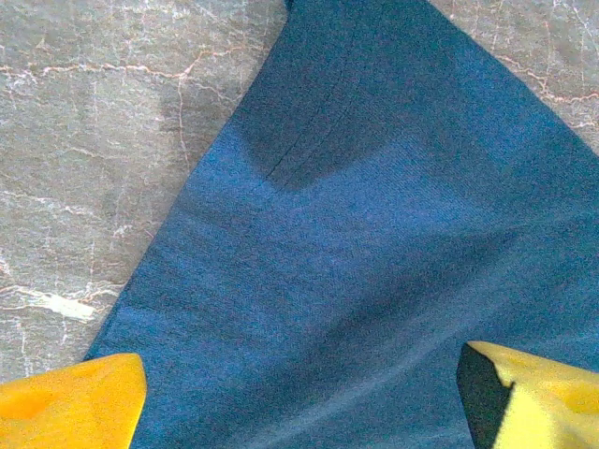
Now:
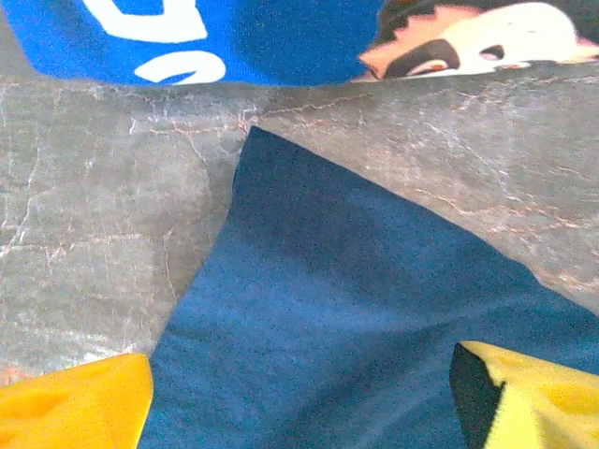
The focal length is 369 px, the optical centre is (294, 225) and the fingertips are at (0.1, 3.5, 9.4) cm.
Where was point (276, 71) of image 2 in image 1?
out of view
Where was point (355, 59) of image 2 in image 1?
out of view
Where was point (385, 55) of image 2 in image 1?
out of view
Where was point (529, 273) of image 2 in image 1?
out of view
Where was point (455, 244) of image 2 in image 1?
[544, 131]
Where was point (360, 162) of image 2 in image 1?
[444, 8]
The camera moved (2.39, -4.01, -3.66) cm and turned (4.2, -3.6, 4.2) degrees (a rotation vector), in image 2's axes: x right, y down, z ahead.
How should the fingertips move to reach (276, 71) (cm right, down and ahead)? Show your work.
In image 1: out of view, so can't triangulate
Depth by eye ~ 10.1 cm
Right of the camera = (x - centre x) * depth / focal length = (276 - 294) * 10.1 / 369 = -0.5 cm
Down from the camera = (y - centre y) * depth / focal length = (71 - 225) * 10.1 / 369 = -4.2 cm
Offset = (right, down, depth) - fingertips = (-0.5, -4.2, 10.1) - (0.1, 3.5, 9.4) = (-0.6, -7.7, 0.7) cm
Would closing now pinch that exact spot? no
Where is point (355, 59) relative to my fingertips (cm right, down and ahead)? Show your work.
In image 1: out of view, so can't triangulate
Depth by eye ~ 9.7 cm
Right of the camera = (x - centre x) * depth / focal length = (355 - 294) * 9.7 / 369 = 1.6 cm
Down from the camera = (y - centre y) * depth / focal length = (59 - 225) * 9.7 / 369 = -4.4 cm
Offset = (right, down, depth) - fingertips = (1.6, -4.4, 9.7) - (0.1, 3.5, 9.4) = (1.5, -7.9, 0.3) cm
Would closing now pinch that exact spot? no
